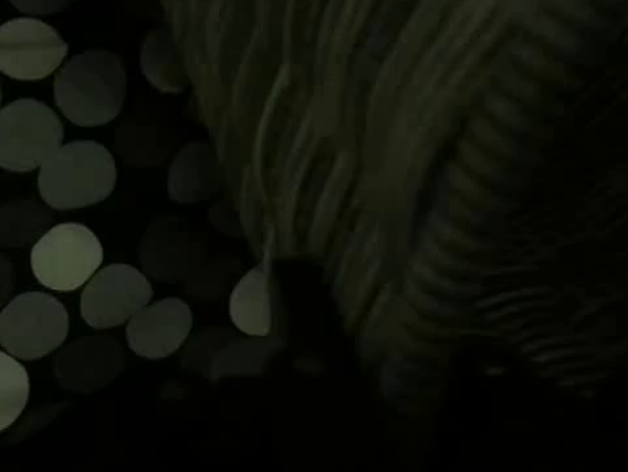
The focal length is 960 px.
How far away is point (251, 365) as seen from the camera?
428 mm

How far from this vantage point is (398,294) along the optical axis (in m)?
0.134

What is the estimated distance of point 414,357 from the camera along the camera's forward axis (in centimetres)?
13.8

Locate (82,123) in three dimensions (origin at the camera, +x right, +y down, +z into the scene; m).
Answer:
(-0.090, -0.044, 0.364)

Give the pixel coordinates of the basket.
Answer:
(560, 24)

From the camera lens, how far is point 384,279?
0.446 feet

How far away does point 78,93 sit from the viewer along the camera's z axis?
35.9cm

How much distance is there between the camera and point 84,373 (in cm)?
40.2

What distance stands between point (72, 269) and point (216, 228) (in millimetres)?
63

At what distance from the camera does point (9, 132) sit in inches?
13.92

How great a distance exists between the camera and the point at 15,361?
38.8 centimetres

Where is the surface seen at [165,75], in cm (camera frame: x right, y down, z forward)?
(-5.9, -6.3, 37.2)
